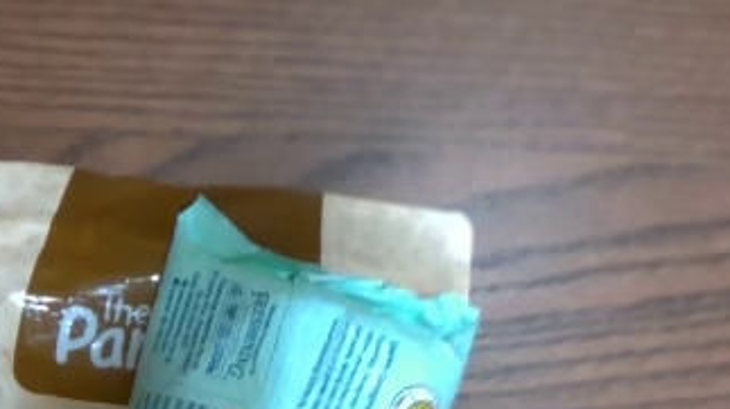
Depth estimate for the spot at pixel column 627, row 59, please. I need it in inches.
about 8.9 inches

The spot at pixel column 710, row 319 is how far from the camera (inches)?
about 8.4 inches

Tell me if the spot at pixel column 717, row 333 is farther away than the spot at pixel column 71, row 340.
yep

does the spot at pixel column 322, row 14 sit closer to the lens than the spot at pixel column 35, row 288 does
nope

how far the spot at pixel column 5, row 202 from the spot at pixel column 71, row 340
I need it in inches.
about 1.9 inches

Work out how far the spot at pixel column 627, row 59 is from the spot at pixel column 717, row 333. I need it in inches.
about 3.4 inches

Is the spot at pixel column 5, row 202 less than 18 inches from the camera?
yep

